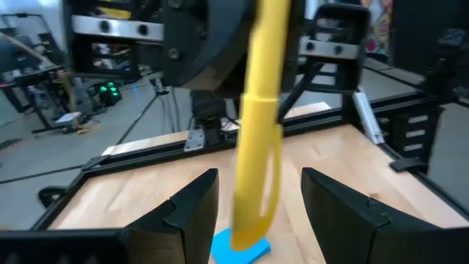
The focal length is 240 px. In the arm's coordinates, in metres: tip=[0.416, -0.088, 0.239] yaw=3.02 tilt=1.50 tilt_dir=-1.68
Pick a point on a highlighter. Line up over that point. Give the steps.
Highlighter: at (260, 125)
Where the gripper would land: (258, 175)
Error right in the image ≈ 0.005 m
Error up in the image ≈ -0.021 m (as if seen from straight overhead; perspective puts the point's pixel above the landing spot)
Image right, in the arm's axes = (cos(yaw), sin(yaw)) = (cos(3.02), sin(3.02)) = (-0.993, 0.121)
Image up, in the arm's axes = (-sin(yaw), cos(yaw)) = (-0.121, -0.993)
Move = error right × image right + error up × image up = 0.005 × (-0.993, 0.121) + (-0.021) × (-0.121, -0.993) = (-0.002, 0.021) m
Target = tip + move = (0.416, -0.088) + (-0.002, 0.021) = (0.414, -0.067) m
Distance to move = √((-0.002)² + 0.021²) = 0.021 m
Already lined up (within 0.02 m)? 0.021 ≥ 0.02, so no
